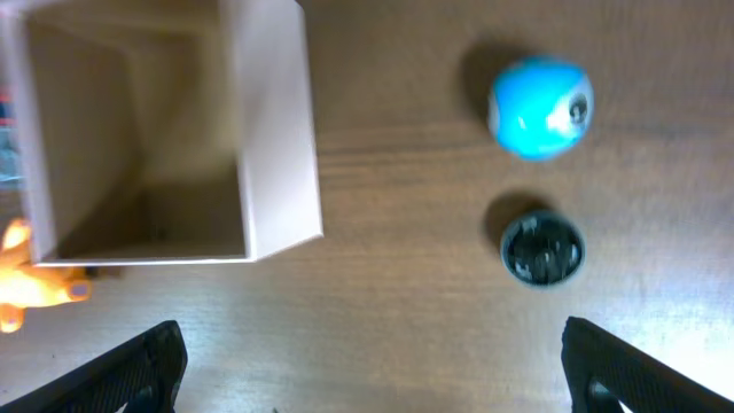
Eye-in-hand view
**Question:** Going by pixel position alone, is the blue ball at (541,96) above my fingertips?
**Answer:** yes

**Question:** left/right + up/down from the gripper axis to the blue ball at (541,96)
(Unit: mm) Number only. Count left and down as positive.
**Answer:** (-99, -40)

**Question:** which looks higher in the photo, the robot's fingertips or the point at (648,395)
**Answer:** the robot's fingertips

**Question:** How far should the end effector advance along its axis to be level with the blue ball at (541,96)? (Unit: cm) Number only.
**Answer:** 14.4

